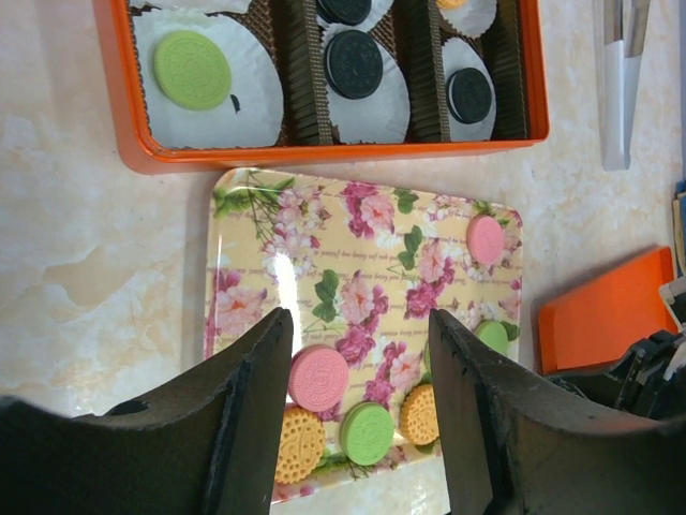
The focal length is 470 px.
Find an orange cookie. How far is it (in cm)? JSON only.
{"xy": [302, 442], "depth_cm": 31.0}
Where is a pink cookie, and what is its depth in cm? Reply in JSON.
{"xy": [318, 378], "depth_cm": 31.8}
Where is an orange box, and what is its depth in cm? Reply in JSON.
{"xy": [148, 156], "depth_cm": 22.0}
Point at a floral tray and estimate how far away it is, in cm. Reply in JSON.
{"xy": [343, 251], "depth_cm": 33.7}
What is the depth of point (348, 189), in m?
0.330
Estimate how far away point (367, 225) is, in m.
0.349
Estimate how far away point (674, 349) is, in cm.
34.8
